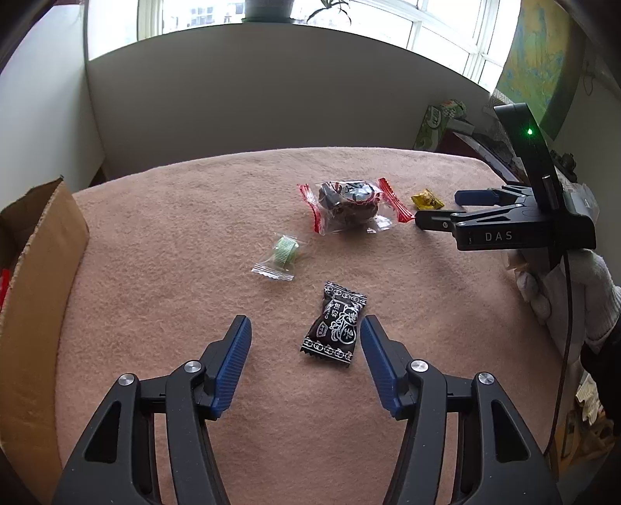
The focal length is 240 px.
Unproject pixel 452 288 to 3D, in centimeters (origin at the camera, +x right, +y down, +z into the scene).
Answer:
(11.8, 2.4, 16.6)

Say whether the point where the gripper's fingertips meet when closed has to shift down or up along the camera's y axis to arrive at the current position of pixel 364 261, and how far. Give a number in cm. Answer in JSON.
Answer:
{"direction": "up", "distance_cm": 3.2}

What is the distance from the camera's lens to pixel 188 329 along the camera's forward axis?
0.124 m

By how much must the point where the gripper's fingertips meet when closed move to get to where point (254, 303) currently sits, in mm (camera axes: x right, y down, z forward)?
(-31, -7, 10)

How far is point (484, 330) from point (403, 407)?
134mm

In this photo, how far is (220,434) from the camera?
0.293ft

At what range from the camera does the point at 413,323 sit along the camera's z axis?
14.4cm

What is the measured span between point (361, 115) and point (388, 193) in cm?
64.3

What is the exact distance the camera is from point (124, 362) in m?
0.101

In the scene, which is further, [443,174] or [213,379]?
[443,174]

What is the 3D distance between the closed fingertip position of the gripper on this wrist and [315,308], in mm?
16

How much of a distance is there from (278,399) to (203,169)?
0.719 feet

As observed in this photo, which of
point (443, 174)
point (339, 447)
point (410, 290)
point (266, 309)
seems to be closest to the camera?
point (339, 447)

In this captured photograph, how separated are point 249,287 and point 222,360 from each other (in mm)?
72

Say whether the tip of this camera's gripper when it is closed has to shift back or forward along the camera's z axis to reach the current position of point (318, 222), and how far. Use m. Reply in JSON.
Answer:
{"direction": "forward", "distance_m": 0.040}

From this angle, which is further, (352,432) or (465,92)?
(465,92)

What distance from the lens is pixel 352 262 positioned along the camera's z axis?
17.0cm

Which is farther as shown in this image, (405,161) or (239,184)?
(405,161)

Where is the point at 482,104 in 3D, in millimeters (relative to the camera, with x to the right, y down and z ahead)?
(821, -715, 704)

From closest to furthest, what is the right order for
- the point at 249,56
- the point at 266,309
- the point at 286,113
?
the point at 266,309
the point at 249,56
the point at 286,113

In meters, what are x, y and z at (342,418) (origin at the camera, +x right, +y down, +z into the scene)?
(0.019, 0.083, 0.103)

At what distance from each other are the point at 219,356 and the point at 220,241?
0.102 metres

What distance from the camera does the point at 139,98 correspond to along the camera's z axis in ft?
1.317

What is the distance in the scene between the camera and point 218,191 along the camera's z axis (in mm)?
200

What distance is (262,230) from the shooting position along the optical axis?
0.178 m

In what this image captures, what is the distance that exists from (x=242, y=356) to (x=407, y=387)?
71 millimetres

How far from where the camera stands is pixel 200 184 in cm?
20.5
